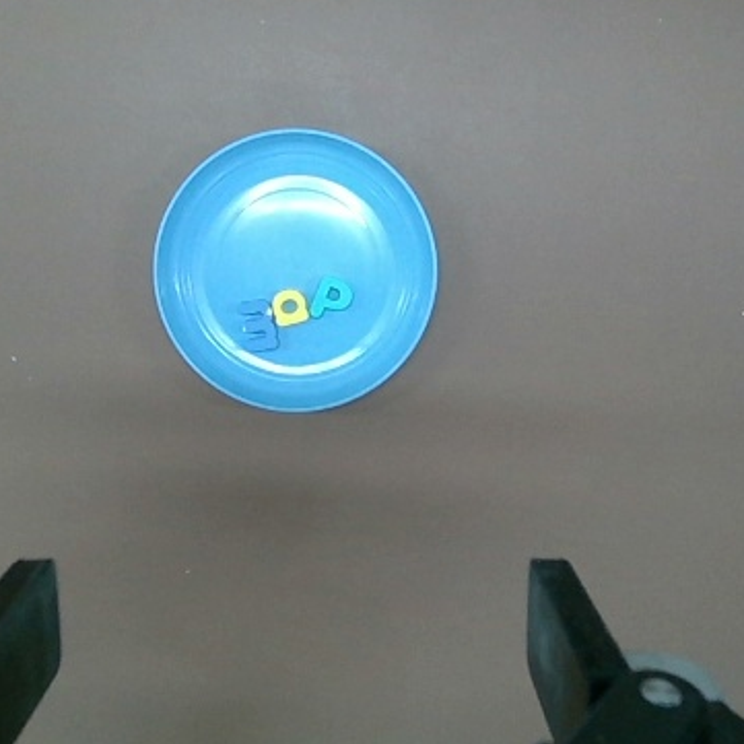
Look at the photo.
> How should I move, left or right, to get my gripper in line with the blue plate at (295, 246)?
left
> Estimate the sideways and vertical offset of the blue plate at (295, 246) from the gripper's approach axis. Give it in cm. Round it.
3cm left / 5cm up
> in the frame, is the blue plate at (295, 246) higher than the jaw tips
yes
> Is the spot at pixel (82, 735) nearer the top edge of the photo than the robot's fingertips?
no
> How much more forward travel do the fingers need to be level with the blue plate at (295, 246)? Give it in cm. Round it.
42cm
